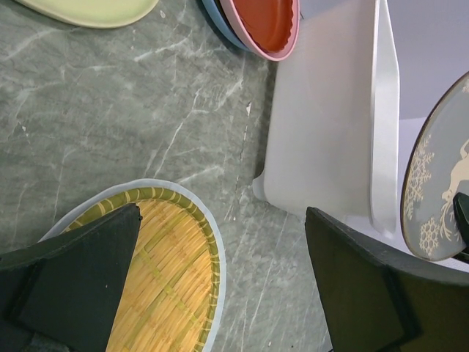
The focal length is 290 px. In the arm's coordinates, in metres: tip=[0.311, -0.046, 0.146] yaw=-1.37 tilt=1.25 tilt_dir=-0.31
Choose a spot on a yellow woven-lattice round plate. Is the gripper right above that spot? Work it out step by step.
Yellow woven-lattice round plate: at (171, 300)
Where the gripper would land: (86, 207)
Error right in the image ≈ 0.059 m
Error up in the image ≈ -0.079 m
Image right, in the arm's axes = (cos(yaw), sin(yaw)) = (cos(-1.37), sin(-1.37)) = (0.199, -0.980)
Image up, in the arm's axes = (-sin(yaw), cos(yaw)) = (0.980, 0.199)
Move = error right × image right + error up × image up = 0.059 × (0.199, -0.980) + (-0.079) × (0.980, 0.199) = (-0.066, -0.074) m
New position = tip + move = (0.311, -0.046) + (-0.066, -0.074) = (0.245, -0.120) m
Length of the move = √((-0.066)² + (-0.074)²) = 0.099 m
Lined up (within 0.02 m)? 0.099 ≥ 0.02, so no
